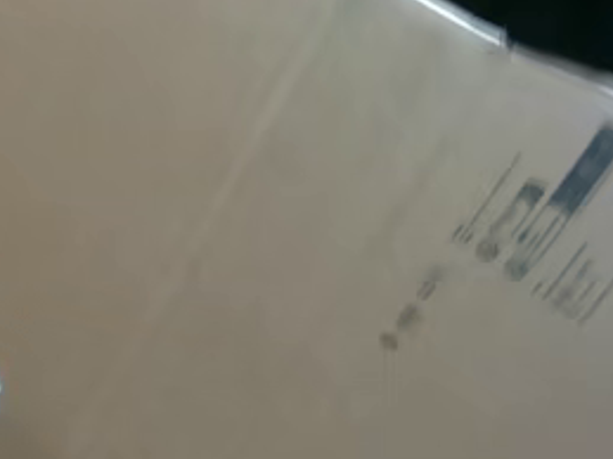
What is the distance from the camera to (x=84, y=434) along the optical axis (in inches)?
27.89

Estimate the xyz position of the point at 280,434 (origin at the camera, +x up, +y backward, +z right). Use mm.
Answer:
(-170, -638, -23)

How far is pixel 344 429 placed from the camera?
0.617m

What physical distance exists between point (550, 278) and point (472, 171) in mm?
93

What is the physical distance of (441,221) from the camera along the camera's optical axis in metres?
0.590

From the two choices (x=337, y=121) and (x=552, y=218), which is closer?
(x=552, y=218)

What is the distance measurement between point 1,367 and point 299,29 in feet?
1.454

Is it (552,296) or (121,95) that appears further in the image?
(121,95)

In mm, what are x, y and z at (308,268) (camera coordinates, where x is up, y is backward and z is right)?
(-32, -628, 0)

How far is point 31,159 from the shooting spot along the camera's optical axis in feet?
2.396

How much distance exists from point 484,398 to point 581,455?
7.2 cm

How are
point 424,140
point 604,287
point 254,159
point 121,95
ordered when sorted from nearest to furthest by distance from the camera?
point 604,287 → point 424,140 → point 254,159 → point 121,95

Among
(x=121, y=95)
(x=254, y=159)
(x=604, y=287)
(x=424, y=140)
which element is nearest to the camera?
(x=604, y=287)

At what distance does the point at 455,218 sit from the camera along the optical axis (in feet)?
1.926

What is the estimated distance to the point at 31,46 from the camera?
0.730 meters

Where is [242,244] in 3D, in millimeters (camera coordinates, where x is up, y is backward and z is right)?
(-13, -649, -56)

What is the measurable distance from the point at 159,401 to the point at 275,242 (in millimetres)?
184

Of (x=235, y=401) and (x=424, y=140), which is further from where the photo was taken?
(x=235, y=401)

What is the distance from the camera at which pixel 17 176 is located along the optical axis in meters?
0.737

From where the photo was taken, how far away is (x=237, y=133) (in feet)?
2.134

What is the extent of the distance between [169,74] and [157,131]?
5.1 cm

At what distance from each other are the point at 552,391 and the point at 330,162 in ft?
0.770

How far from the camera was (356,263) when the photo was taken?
614 mm
